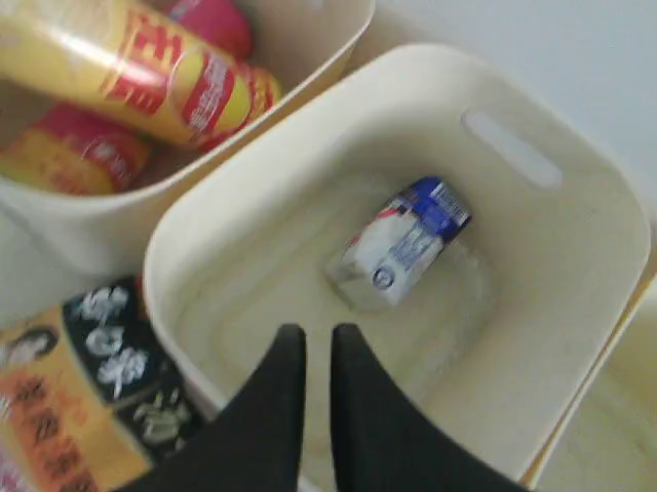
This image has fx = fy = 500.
- What is the maximum extent of the carton at 403,241? A rough figure will do. Use a full sentence.
- At its longest, the carton at 403,241 measures roughly 4 inches.
